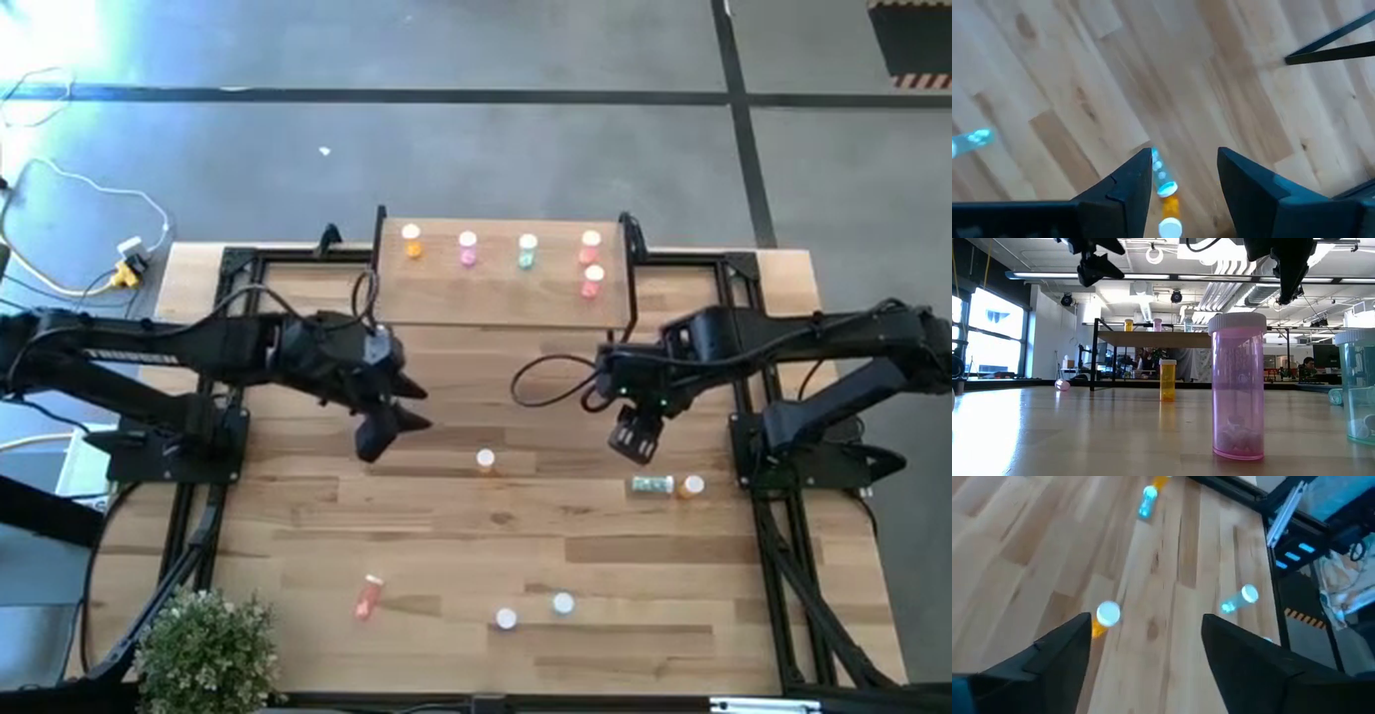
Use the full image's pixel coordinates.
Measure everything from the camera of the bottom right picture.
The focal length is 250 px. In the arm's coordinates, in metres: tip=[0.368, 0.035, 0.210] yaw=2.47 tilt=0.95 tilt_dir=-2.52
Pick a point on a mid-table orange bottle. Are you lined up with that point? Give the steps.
Mid-table orange bottle: at (1104, 617)
Where the gripper would land, going straight down: (1069, 693)
Offset right in the image: about 0.020 m
Offset up in the image: about 0.073 m
Image right, in the arm's axes = (cos(yaw), sin(yaw)) = (cos(2.47), sin(2.47)) = (-0.783, 0.622)
Image up, in the arm's axes = (-sin(yaw), cos(yaw)) = (-0.622, -0.783)
Move = offset right * image right + offset up * image up = 0.020 * (-0.783, 0.622) + 0.073 * (-0.622, -0.783) = (-0.061, -0.045) m
Goal = tip + move = (0.368, 0.035) + (-0.061, -0.045) = (0.307, -0.010) m
Length of the move = sqrt((-0.061)^2 + (-0.045)^2) = 0.076 m
Lined up (within 0.02 m)? 0.076 >= 0.02, so no
